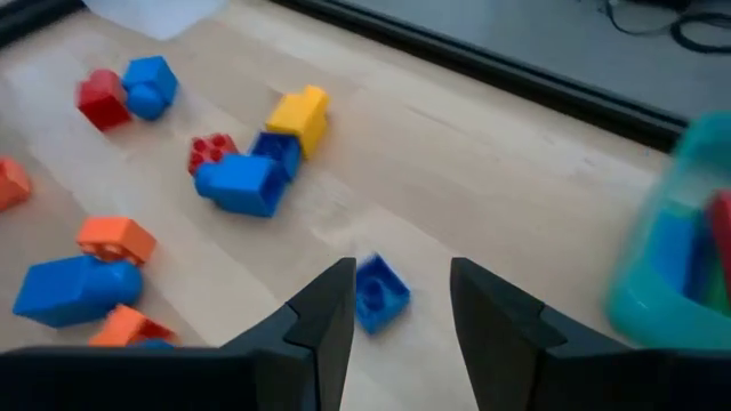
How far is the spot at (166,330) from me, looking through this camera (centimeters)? 22.1
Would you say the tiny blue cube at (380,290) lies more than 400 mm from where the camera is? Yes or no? no
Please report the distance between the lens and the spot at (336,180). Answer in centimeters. 28.4
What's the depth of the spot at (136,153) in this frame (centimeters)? 32.4
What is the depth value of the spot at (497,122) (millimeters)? 301
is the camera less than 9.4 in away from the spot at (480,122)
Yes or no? no
